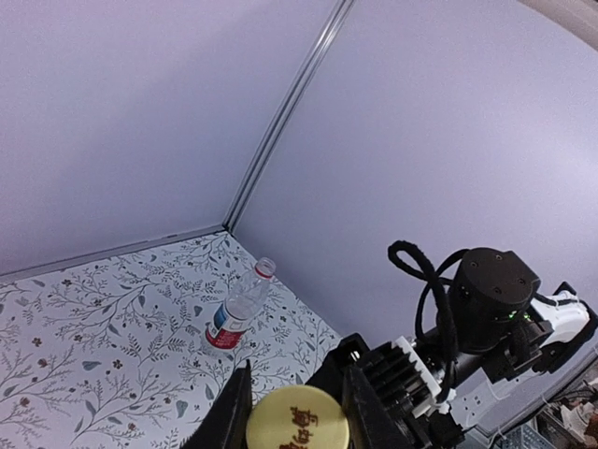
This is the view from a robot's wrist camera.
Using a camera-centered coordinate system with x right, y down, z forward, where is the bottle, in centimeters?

-7.5, 11.7, 48.8

